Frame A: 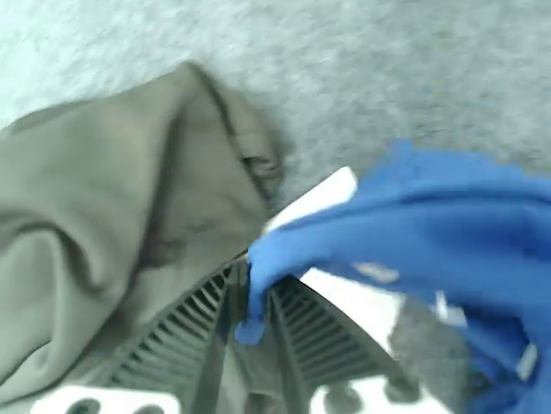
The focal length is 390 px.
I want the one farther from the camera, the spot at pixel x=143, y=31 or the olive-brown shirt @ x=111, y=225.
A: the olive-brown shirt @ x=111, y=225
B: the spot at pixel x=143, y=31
B: the spot at pixel x=143, y=31
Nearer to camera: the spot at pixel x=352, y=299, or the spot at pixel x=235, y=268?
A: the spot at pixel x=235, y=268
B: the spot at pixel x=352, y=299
A: the spot at pixel x=235, y=268
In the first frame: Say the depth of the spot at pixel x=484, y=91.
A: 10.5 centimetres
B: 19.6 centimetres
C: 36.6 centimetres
B: 19.6 centimetres
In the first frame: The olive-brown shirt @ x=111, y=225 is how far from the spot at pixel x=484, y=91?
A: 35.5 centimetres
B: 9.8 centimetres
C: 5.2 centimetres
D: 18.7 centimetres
D: 18.7 centimetres
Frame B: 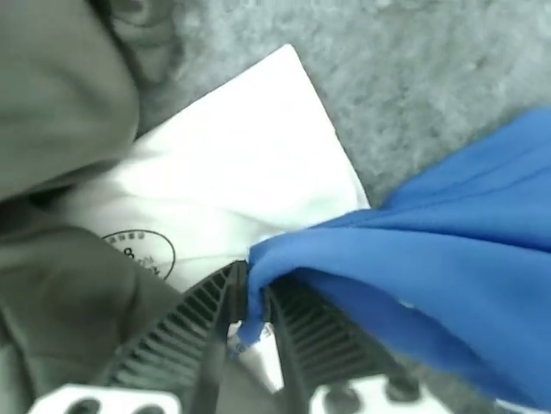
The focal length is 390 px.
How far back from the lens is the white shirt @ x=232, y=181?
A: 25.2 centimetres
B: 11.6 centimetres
B: 11.6 centimetres
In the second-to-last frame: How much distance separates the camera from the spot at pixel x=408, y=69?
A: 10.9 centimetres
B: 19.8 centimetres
B: 19.8 centimetres
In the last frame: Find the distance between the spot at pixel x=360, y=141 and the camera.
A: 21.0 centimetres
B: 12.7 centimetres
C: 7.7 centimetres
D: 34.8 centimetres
B: 12.7 centimetres
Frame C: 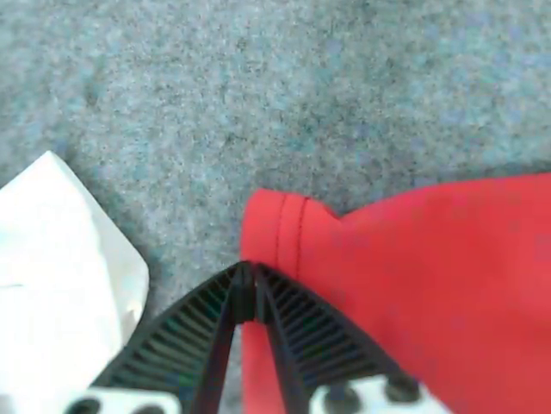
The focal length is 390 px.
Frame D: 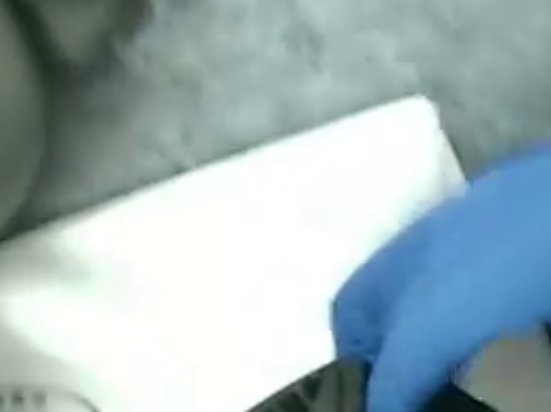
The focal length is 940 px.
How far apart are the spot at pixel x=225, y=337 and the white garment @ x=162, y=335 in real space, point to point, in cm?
0.8 centimetres
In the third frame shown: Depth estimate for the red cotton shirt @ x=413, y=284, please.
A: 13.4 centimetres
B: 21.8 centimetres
A: 13.4 centimetres
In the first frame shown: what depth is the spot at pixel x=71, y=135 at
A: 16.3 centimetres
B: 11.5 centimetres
A: 16.3 centimetres
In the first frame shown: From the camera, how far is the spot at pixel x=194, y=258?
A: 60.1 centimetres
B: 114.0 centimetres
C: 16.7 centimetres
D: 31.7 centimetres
C: 16.7 centimetres
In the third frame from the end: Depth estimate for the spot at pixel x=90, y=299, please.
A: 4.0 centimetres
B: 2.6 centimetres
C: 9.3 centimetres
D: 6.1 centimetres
C: 9.3 centimetres
